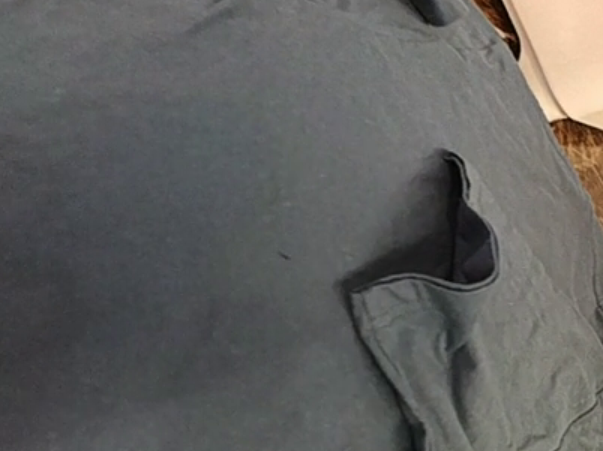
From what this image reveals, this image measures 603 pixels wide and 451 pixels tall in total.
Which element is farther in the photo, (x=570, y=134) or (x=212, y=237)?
(x=570, y=134)

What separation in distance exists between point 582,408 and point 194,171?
0.283m

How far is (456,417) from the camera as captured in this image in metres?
0.237

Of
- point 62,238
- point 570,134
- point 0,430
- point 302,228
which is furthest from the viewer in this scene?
point 570,134

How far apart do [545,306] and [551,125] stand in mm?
174

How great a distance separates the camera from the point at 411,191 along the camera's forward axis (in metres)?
0.268

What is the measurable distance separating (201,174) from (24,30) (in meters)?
0.096

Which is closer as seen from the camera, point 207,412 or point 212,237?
point 207,412

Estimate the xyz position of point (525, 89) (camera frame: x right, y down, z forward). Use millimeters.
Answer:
(175, -111, 371)

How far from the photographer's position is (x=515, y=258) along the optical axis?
0.302 m

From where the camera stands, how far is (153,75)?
205mm

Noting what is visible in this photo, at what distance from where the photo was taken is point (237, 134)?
0.220 meters

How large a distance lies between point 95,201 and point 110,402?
0.071m

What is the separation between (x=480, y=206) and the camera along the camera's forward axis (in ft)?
0.940

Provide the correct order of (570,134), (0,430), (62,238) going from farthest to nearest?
(570,134)
(62,238)
(0,430)

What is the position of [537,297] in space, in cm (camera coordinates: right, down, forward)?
(15.3, 4.4, 30.7)

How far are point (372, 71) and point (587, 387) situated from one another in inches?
9.78

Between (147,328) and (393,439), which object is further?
(393,439)

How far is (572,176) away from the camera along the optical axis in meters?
0.375

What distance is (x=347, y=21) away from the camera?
281 mm

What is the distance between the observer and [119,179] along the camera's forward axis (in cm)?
18.5

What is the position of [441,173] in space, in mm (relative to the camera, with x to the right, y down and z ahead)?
(80, -31, 286)

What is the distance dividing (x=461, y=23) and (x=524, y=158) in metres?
0.108
